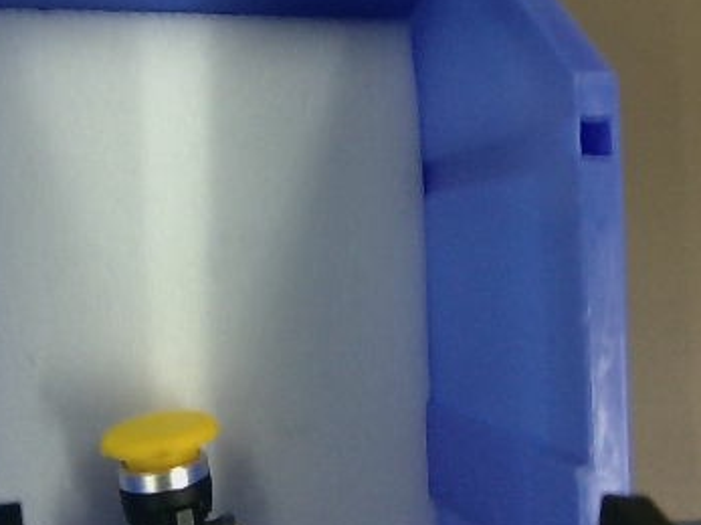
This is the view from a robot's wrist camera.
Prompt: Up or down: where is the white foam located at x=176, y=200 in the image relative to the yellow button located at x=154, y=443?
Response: up

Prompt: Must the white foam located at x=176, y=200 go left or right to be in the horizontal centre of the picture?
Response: right

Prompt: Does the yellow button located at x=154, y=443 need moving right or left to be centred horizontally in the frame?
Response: right

